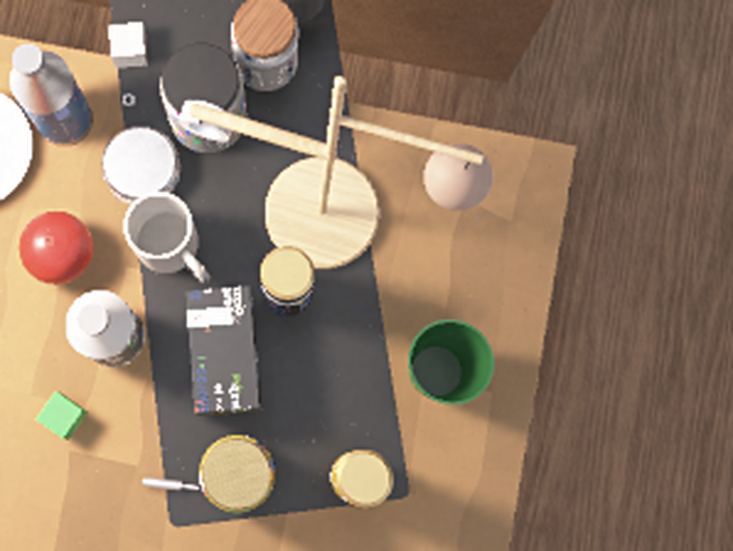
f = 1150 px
**Compute the depth of the spot at (237,468) in camera coordinates. I need it in metres. A rough figure will do. Digits only.**
1.10

**How do the ball at (458,180) and the jar at (207,84) compare, which is closer to the camera?**
ball

**which of the spot at (653,62) and the spot at (33,266) does the camera see from farther away**
spot at (653,62)

**Depth estimate for the spot at (362,365), please. I need it in metres. A rough figure will do. Digits only.**
1.24

**Work out how far the spot at (215,52) is from the camera's viewpoint. I need it in metres. A rough figure will do. Digits only.**
1.15

**Could you check if the spot at (448,276) is closer to the camera than 2 m?**
yes

